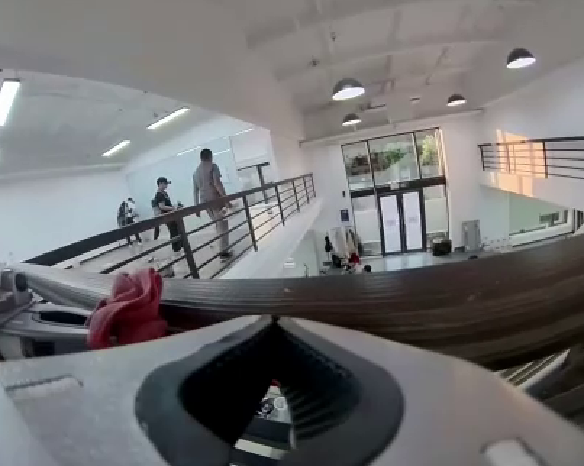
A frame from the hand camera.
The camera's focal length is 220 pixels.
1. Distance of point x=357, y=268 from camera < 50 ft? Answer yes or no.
Yes
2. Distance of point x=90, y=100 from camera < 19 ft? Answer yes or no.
Yes
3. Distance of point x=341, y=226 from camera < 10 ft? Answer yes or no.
No
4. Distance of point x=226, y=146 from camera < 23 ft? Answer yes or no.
Yes
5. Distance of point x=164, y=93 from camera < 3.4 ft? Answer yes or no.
No
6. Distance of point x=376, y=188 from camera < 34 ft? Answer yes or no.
Yes
